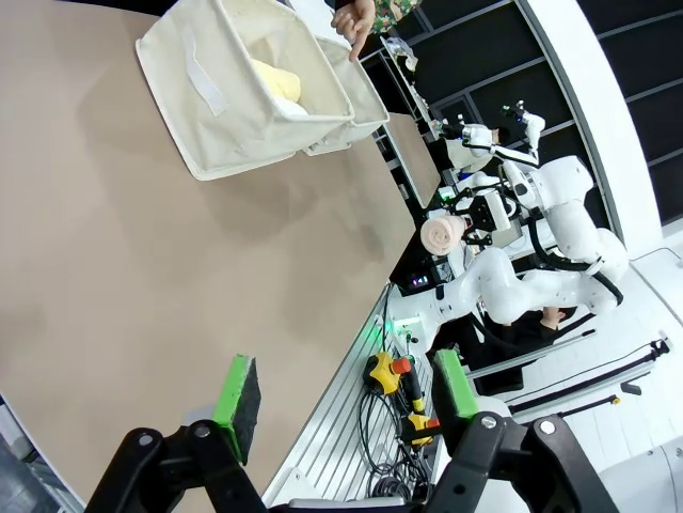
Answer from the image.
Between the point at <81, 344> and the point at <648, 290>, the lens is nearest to the point at <81, 344>.
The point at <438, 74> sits 433 centimetres from the camera.
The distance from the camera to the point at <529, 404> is 73 centimetres.
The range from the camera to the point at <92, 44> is 33 centimetres.
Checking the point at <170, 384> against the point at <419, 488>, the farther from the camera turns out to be the point at <419, 488>.
